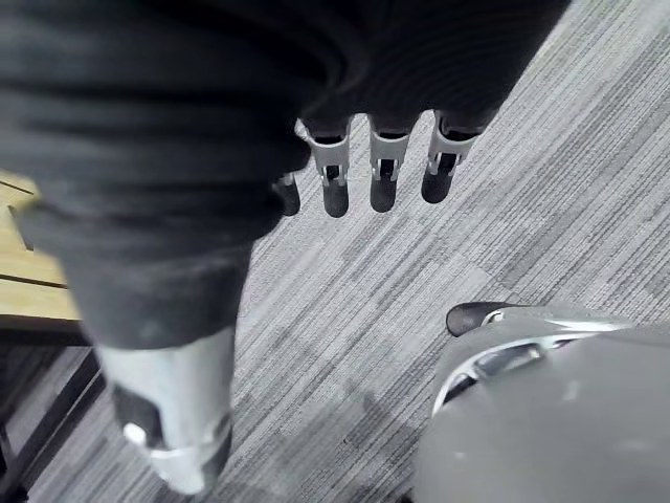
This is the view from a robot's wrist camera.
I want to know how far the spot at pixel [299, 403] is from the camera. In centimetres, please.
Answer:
62.8
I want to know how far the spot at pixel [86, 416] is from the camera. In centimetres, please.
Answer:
81.4
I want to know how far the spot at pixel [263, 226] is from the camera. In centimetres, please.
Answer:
6.1
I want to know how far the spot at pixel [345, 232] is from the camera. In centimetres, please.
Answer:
66.4
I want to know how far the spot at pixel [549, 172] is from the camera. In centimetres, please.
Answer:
55.3
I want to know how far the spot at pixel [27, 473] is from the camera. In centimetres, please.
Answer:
84.3
